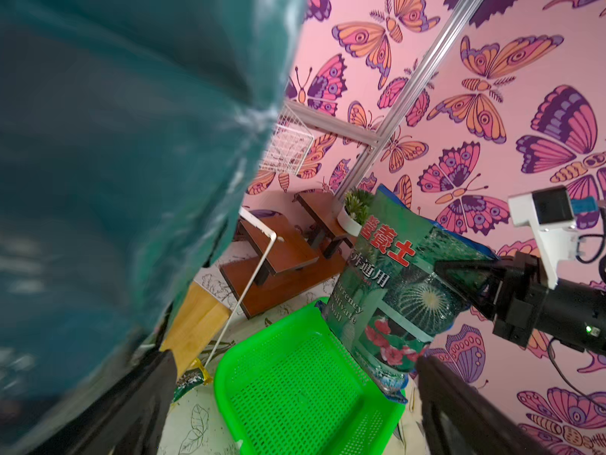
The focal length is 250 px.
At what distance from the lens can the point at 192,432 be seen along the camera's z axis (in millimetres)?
412

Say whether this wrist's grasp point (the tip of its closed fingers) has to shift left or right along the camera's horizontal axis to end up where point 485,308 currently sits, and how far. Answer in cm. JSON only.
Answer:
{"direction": "right", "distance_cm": 21.2}

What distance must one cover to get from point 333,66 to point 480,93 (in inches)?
14.87

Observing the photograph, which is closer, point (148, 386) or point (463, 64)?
point (148, 386)

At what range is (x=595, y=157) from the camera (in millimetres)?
512

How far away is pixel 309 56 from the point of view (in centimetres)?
54.2

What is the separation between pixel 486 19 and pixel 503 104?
0.661 ft

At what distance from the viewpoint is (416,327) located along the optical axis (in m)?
0.35

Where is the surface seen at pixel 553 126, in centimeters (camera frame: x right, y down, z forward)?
(53.0, -20.0, 55.3)

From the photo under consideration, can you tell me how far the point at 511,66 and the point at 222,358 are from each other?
84.5 cm

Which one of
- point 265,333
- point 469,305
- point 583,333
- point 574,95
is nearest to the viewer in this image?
point 583,333

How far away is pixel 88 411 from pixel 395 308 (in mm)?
355

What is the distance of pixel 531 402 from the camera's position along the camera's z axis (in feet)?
1.96

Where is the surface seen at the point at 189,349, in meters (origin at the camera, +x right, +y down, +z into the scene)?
(-0.135, 0.134, 0.299)

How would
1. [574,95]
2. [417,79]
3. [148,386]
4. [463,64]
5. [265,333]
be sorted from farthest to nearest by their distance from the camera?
1. [417,79]
2. [463,64]
3. [574,95]
4. [265,333]
5. [148,386]

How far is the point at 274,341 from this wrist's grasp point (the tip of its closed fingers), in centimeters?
46.2

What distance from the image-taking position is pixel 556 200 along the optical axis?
0.810 ft

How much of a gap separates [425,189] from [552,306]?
0.53m

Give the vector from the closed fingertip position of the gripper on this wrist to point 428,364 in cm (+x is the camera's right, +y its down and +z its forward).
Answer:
(4.7, -0.3, -0.3)

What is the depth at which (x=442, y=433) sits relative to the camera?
8.5 centimetres

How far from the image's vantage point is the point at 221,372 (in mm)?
404

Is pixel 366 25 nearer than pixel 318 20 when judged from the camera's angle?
No

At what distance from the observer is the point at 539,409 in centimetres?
58.8

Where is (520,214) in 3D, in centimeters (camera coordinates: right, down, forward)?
(22.1, -1.3, 26.5)

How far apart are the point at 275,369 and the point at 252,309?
134mm

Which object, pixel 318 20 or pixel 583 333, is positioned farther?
pixel 318 20

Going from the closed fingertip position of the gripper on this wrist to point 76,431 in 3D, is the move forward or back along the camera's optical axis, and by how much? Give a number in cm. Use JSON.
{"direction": "back", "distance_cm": 3.9}
